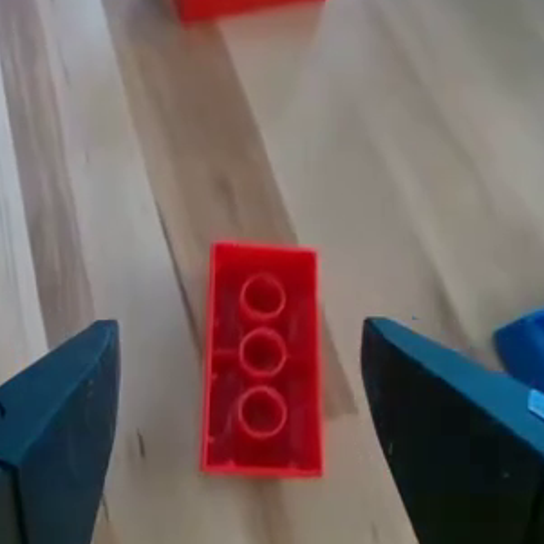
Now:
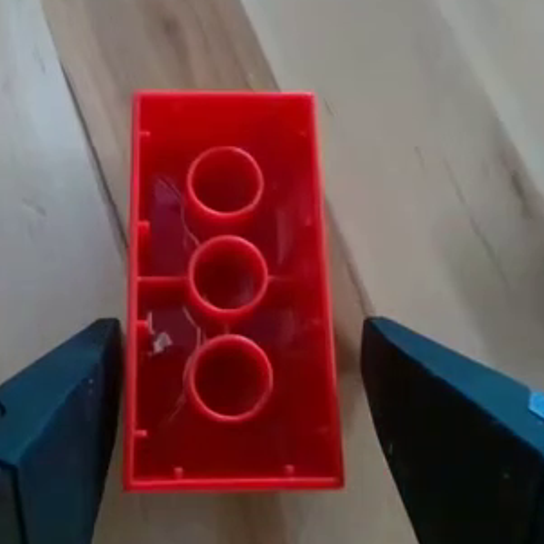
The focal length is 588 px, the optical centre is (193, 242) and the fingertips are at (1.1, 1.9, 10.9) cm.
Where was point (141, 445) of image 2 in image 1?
[210, 446]
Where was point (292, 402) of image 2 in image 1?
[296, 429]
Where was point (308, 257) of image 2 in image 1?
[309, 346]
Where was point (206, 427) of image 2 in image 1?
[246, 439]
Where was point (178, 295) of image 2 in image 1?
[232, 362]
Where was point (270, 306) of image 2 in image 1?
[286, 373]
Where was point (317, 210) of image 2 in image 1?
[315, 321]
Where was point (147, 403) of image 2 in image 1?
[213, 423]
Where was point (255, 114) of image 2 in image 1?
[282, 259]
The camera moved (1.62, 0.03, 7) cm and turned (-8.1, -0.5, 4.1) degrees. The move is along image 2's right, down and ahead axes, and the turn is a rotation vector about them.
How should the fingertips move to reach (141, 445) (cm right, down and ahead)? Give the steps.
Match in image 1: (210, 446)
Lens distortion: small
With the camera's turn undone = (210, 446) rotated by (8.1, 0.5, -4.1) degrees = (226, 355)
Disparity in y = 355 - 445 = -90 px
Pixels from centre = 355 - 242 = 113 px
Depth = (focal length * move down - pixels from centre * move ahead) / disparity = (588 * 0.03 - 113 * 7) / (-90) = (17.64 - 791) / (-90) = -773.36 / (-90) = 8.6 cm
Right of the camera = (x - centre x) * depth / focal length = (141 - 193) * 8.6 / 588 = -0.8 cm
Down from the camera = (y - centre y) * depth / focal length = (445 - 242) * 8.6 / 588 = 3.0 cm
Offset = (right, down, depth) - fingertips = (-0.8, 3.0, 8.6) - (1.1, 1.9, 10.9) = (-1.9, 1.1, -2.3) cm
Is that point where the fingertips would close? maybe
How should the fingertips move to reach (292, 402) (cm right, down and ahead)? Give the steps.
Match in image 1: (296, 429)
Lens distortion: small
With the camera's turn undone = (296, 429) rotated by (8.1, 0.5, -4.1) degrees = (308, 333)
Disparity in y = 333 - 402 = -69 px
Pixels from centre = 333 - 242 = 91 px
Depth = (focal length * move down - pixels from centre * move ahead) / disparity = (588 * 0.03 - 91 * 7) / (-69) = (17.64 - 637) / (-69) = -619.36 / (-69) = 9.0 cm
Right of the camera = (x - centre x) * depth / focal length = (292 - 193) * 9.0 / 588 = 1.5 cm
Down from the camera = (y - centre y) * depth / focal length = (402 - 242) * 9.0 / 588 = 2.4 cm
Offset = (right, down, depth) - fingertips = (1.5, 2.4, 9.0) - (1.1, 1.9, 10.9) = (0.4, 0.5, -1.9) cm
Is that point where the fingertips would close? yes
